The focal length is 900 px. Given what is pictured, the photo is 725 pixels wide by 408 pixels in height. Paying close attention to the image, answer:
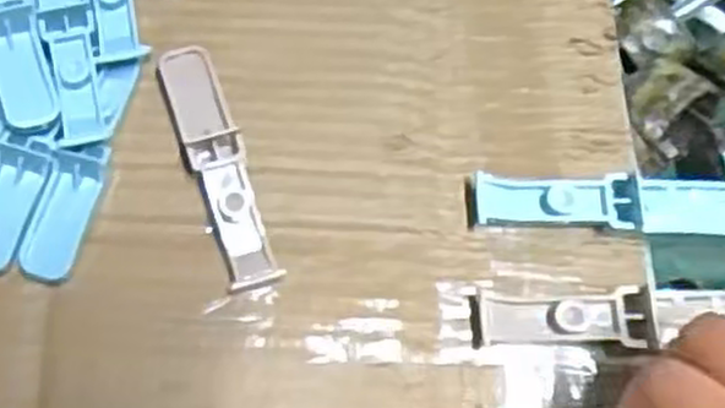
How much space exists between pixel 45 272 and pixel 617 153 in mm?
224

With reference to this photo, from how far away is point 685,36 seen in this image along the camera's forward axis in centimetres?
67.8

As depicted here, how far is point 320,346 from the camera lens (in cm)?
32.4

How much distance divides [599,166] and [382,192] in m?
0.09

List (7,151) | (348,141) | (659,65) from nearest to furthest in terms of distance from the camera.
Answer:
(7,151) → (348,141) → (659,65)

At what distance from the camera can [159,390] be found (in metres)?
0.31

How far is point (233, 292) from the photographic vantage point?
323 mm

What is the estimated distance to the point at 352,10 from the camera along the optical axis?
377 mm

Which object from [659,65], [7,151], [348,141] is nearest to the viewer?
[7,151]

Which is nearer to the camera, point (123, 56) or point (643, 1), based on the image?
point (123, 56)

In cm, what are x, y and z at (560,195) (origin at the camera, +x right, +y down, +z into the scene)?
(7.1, -0.4, 34.9)

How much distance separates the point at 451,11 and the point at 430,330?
136 mm

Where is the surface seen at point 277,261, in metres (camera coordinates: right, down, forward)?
(-0.031, 0.021, 0.328)

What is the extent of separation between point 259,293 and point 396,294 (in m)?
0.05

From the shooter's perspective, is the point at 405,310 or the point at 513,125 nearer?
the point at 405,310

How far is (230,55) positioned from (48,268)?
0.358 feet

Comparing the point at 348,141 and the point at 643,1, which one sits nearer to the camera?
the point at 348,141

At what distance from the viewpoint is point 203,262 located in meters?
0.33

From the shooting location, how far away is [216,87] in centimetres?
34.5

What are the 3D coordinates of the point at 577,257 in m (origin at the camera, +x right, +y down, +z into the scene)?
(0.078, 0.019, 0.353)

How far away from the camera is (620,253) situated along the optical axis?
35.5 cm

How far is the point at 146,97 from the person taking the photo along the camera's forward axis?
0.35m

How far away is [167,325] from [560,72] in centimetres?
18.8
